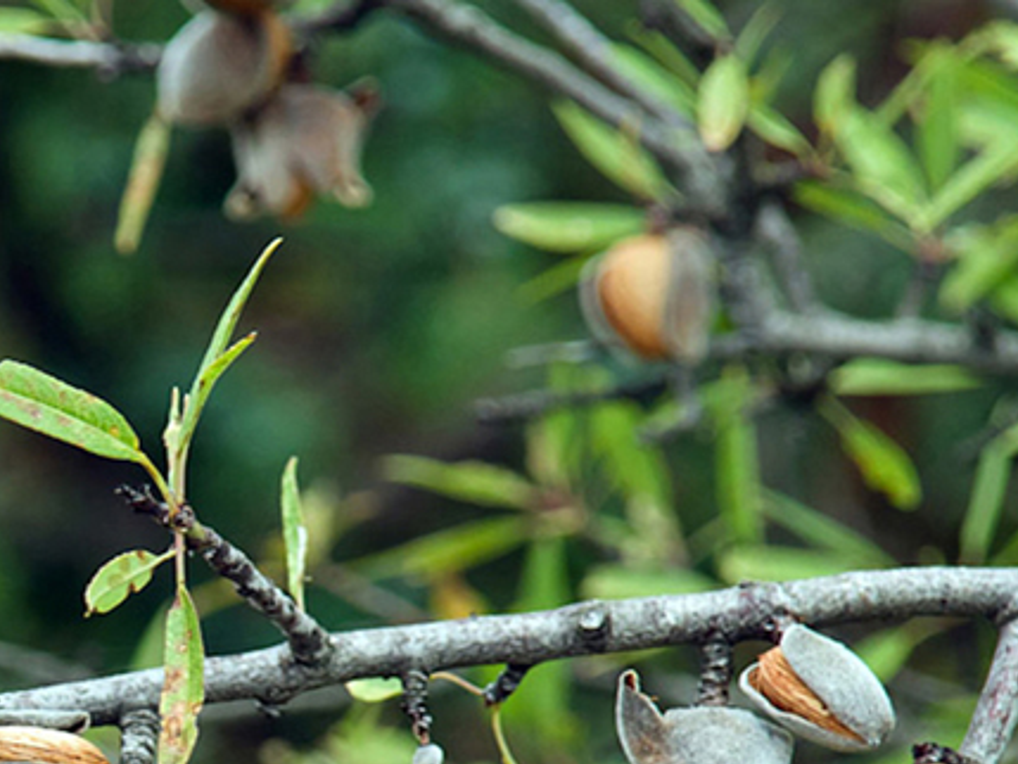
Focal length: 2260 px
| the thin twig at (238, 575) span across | 0.6 cm. |
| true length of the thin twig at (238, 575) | 4.9 cm. |
